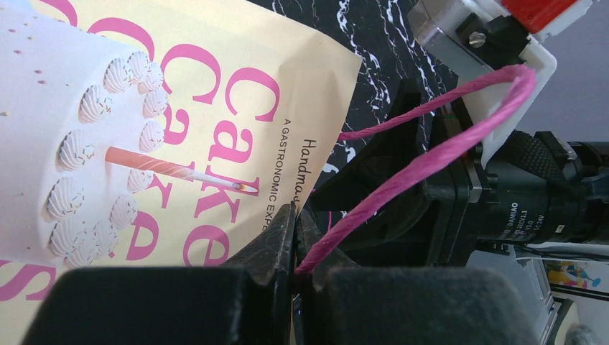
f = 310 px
From the lens, the surface at (x=470, y=37) is about 11.9 cm away.
Measured in 3D, the distance from the surface at (x=470, y=37) to the surface at (x=122, y=203) is 16.8 cm.
The surface at (x=122, y=203) sits 14.9 cm from the camera.
Relative to the camera, the surface at (x=154, y=18) sits at a depth of 15.0 cm.
Along the optical axis, the surface at (x=546, y=277) is offset behind the surface at (x=561, y=145) by 62.6 cm.
Measured from the camera, the surface at (x=301, y=55) is 16.9 cm away.
